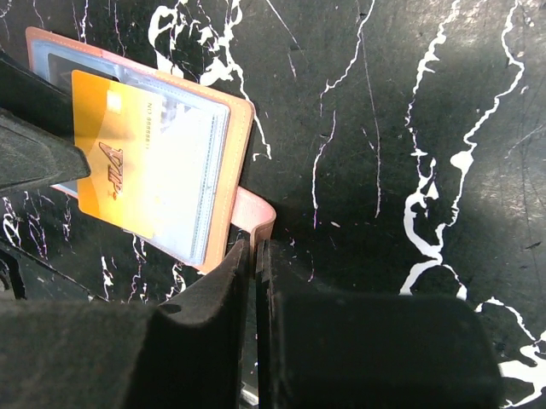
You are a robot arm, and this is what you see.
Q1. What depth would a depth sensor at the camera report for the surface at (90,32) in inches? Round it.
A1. 7 inches

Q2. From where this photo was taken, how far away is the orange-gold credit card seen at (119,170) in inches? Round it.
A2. 8 inches

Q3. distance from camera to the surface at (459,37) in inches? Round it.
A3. 4 inches

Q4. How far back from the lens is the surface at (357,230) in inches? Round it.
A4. 6 inches

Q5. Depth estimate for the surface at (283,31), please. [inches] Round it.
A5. 5 inches

